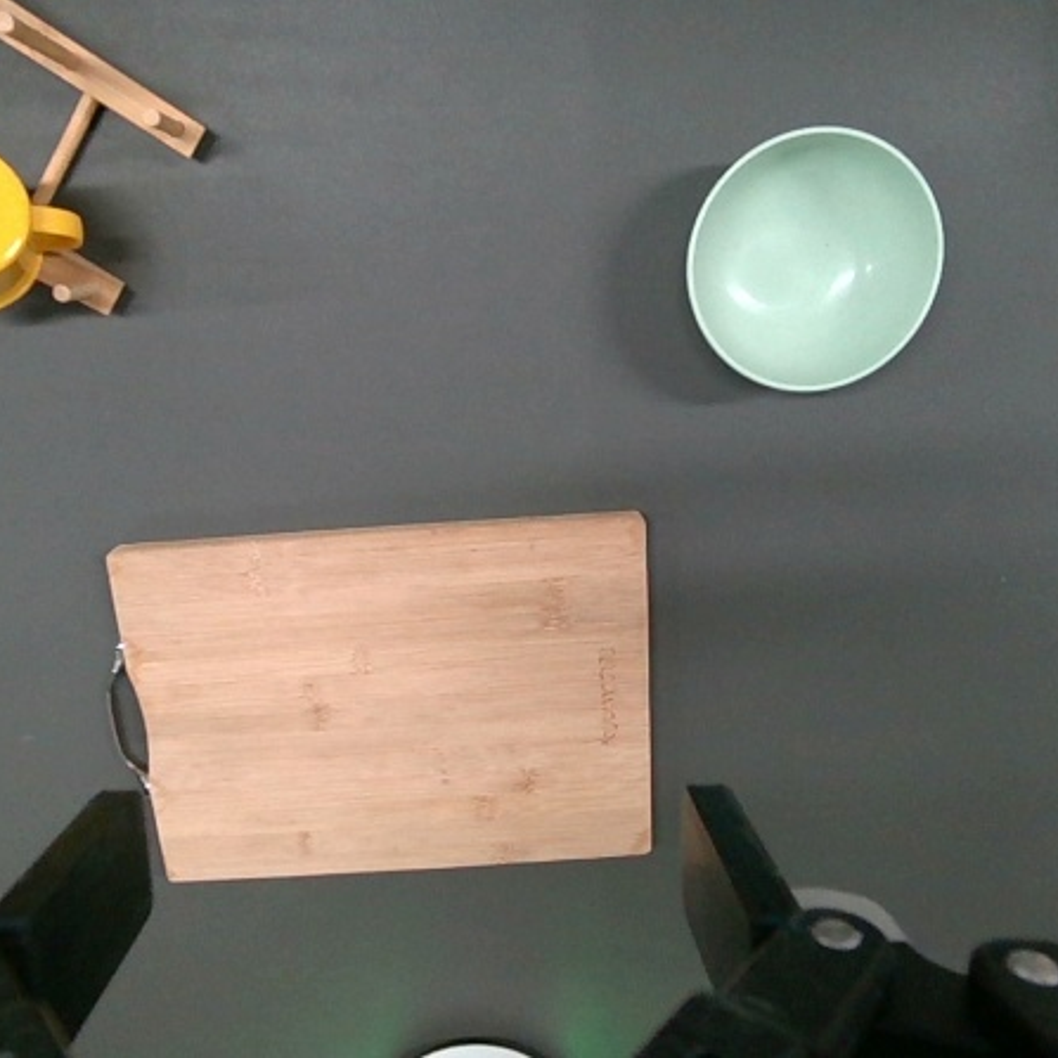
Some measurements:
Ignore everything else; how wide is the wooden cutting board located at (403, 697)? Maybe 12.7 in.
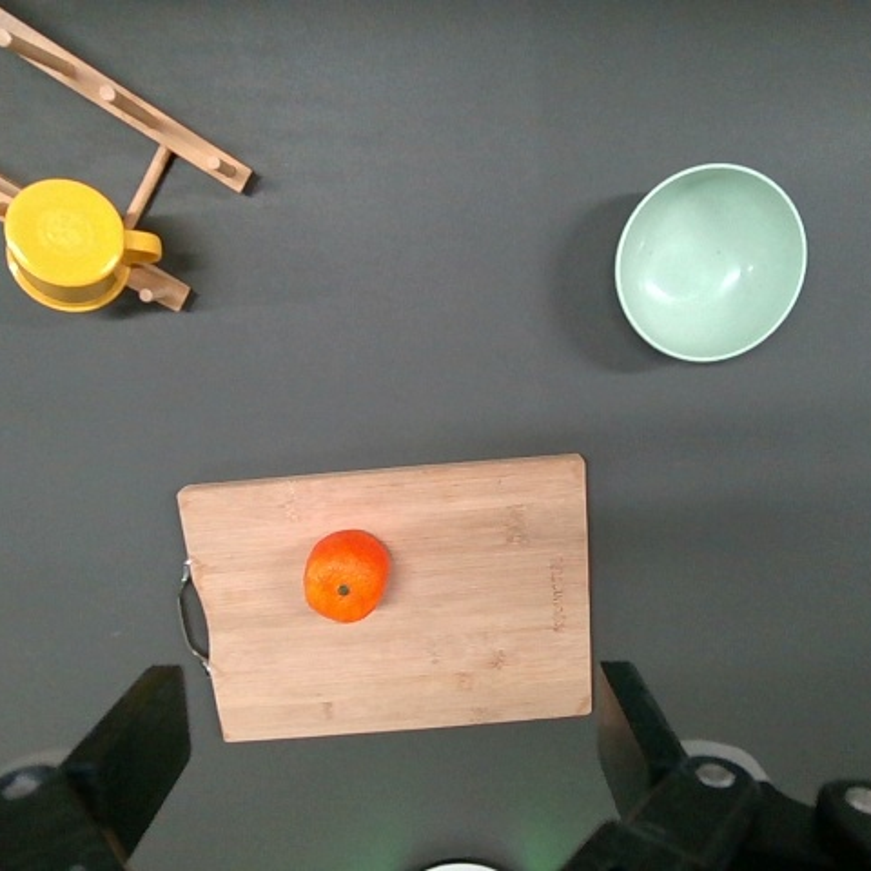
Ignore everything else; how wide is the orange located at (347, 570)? Maybe 2.4 in.
